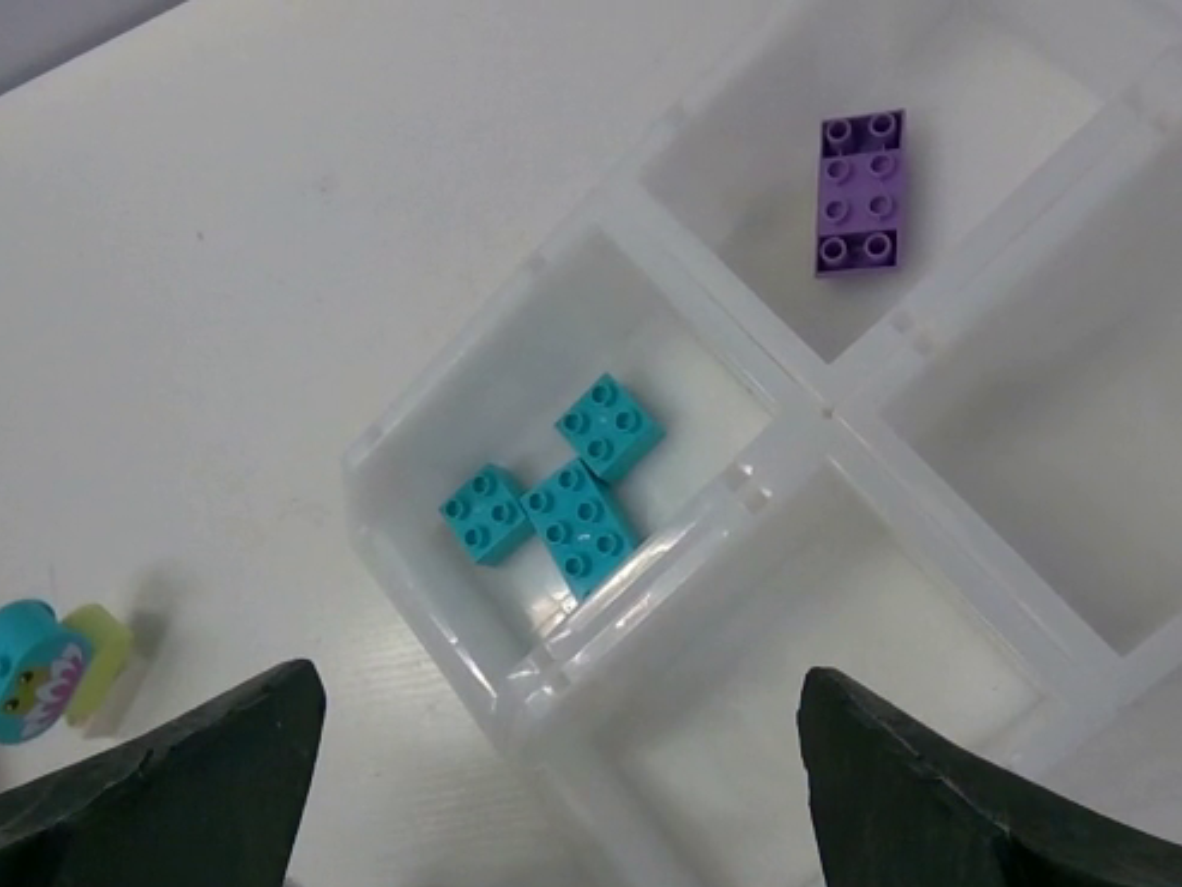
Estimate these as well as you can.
(1) Tell me the width of the cyan-topped brick near (605, 425) in the real world. Tell me briefly.
Solution: 0.036 meters, roughly.
(2) Camera-to-long purple lego near (861, 190) range? Tell me briefly.
Solution: About 0.351 meters from the camera.
(3) would the long purple lego near (861, 190) be more than 0.072 meters across
Write 1 for yes and 0 for no.
Solution: 0
(4) Based on this photo, what's the distance between the cyan-topped brick near (605, 425) and the long purple lego near (861, 190)? Tell me briefly.
Solution: Approximately 0.131 meters.
